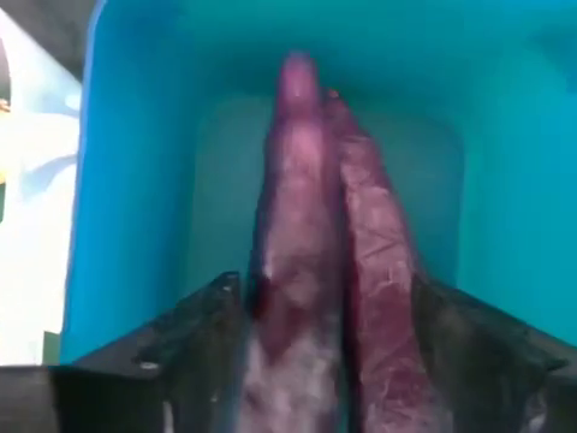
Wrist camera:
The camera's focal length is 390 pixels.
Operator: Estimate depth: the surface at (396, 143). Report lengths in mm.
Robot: 150
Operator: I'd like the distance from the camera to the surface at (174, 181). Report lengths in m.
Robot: 0.14
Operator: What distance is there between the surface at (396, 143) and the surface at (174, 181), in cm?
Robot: 8
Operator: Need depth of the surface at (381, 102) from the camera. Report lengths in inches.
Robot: 6
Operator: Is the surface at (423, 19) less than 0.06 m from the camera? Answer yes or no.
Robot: no
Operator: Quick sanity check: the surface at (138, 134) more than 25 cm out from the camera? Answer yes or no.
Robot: no
